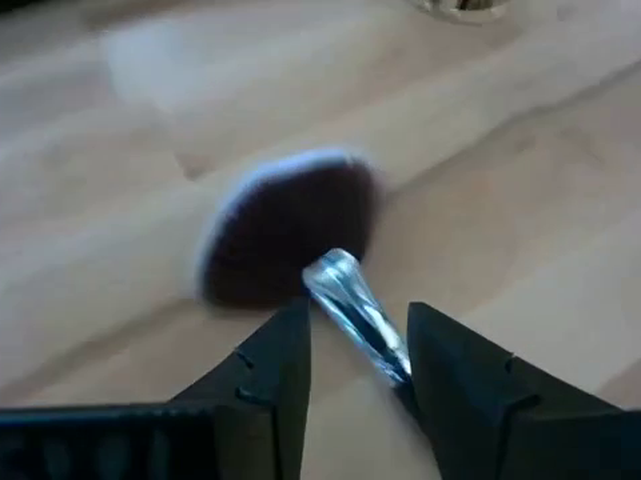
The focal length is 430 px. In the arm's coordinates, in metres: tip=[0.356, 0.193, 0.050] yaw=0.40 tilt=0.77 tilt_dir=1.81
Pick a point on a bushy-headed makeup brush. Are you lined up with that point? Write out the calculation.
Bushy-headed makeup brush: pixel (285, 231)
Spot straight below the gripper: (341, 343)
Offset right in the picture: about -0.020 m
Offset up in the picture: about 0.037 m
Picture right, in the arm's axes = (cos(yaw), sin(yaw)) = (cos(0.40), sin(0.40)) = (0.921, 0.389)
Picture up, in the arm's axes = (-sin(yaw), cos(yaw)) = (-0.389, 0.921)
Move = offset right * picture right + offset up * picture up = -0.020 * (0.921, 0.389) + 0.037 * (-0.389, 0.921) = (-0.033, 0.026) m
New position = tip + move = (0.356, 0.193) + (-0.033, 0.026) = (0.323, 0.219) m
Distance to move = sqrt((-0.033)^2 + 0.026^2) = 0.042 m
Lined up (within 0.02 m)? 0.042 >= 0.02, so no
